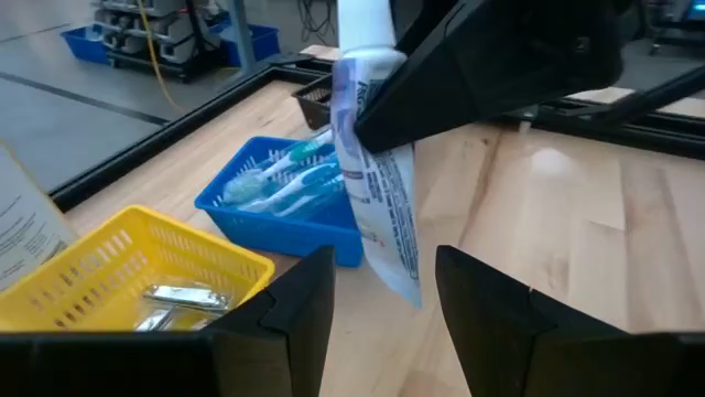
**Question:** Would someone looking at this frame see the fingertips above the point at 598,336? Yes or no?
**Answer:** Yes.

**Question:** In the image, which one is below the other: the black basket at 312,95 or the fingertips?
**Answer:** The fingertips appear below the black basket at 312,95 in the image.

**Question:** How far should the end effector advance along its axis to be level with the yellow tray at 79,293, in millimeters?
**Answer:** 132 millimeters more.

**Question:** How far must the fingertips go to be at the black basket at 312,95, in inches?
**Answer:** Close to 16.1 inches.

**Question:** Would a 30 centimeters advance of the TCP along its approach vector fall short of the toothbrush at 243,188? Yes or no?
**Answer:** No

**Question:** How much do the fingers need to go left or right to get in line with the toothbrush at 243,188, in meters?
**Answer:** Should be 0.110 meters to the left.

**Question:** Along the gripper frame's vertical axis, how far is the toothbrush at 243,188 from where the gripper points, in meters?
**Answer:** It's 0.041 meters down in the gripper's frame.

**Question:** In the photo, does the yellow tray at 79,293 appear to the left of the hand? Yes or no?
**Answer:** Yes

